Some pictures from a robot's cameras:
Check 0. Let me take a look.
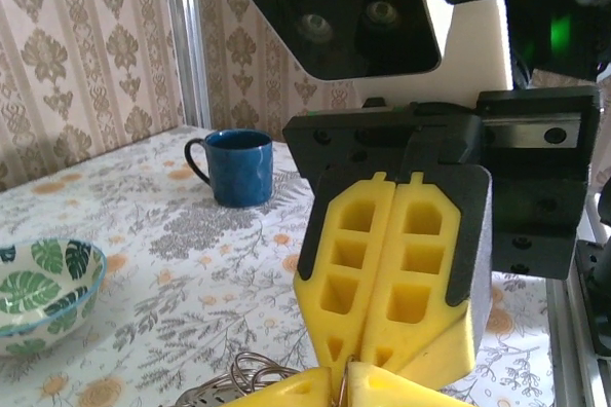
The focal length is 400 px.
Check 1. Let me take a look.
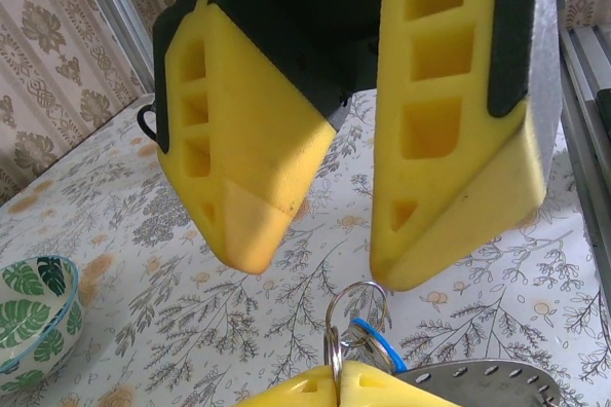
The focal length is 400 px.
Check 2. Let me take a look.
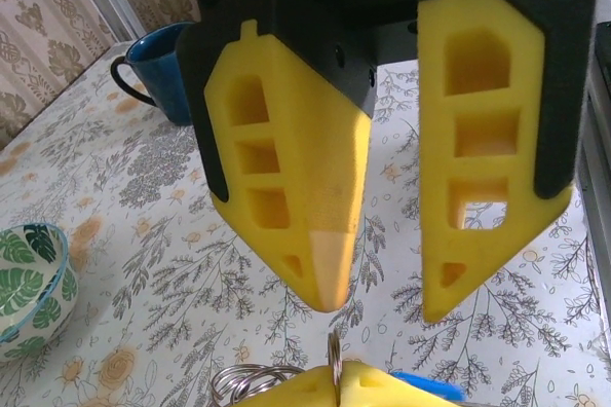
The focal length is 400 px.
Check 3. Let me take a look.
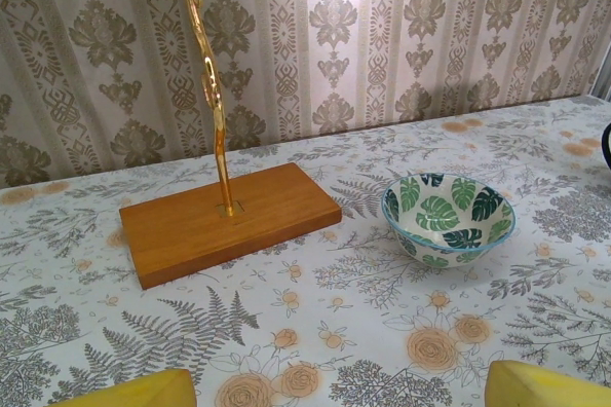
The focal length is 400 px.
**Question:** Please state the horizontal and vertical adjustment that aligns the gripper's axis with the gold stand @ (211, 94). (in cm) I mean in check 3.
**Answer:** Left by 10 cm, up by 3 cm

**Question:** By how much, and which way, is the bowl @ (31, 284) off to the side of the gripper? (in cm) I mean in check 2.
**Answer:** Left by 26 cm

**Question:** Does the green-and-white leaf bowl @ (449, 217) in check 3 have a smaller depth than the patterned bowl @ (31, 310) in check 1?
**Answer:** No

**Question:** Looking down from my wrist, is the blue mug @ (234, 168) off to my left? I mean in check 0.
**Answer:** Yes

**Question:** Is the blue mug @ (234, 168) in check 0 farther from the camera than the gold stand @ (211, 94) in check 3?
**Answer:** Yes

